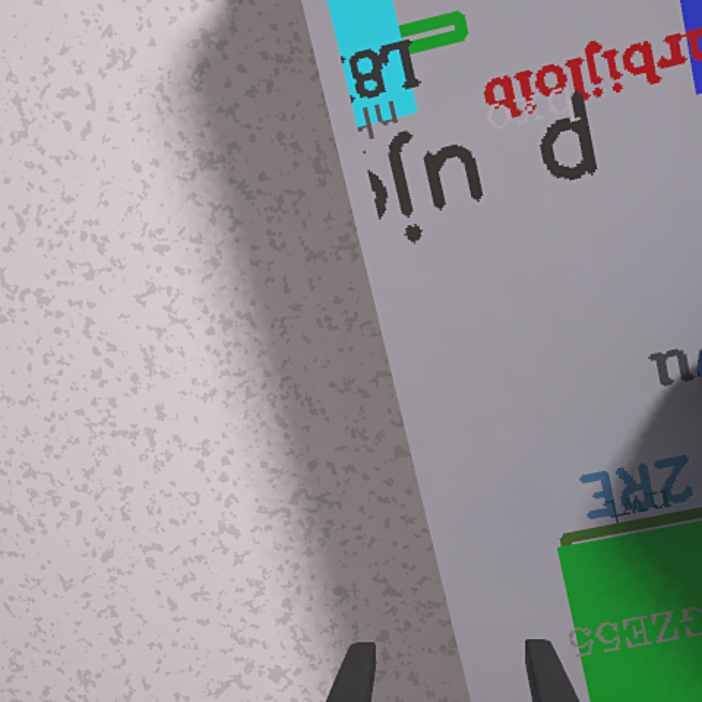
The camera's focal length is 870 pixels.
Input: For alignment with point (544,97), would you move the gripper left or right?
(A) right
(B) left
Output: A
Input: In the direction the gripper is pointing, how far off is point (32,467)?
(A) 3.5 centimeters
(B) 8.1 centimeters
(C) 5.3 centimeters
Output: C
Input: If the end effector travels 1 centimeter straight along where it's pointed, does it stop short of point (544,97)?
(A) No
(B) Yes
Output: B
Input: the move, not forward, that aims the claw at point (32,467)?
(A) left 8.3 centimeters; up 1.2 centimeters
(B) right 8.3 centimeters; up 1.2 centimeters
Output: A
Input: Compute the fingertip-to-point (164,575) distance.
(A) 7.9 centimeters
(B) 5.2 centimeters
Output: A
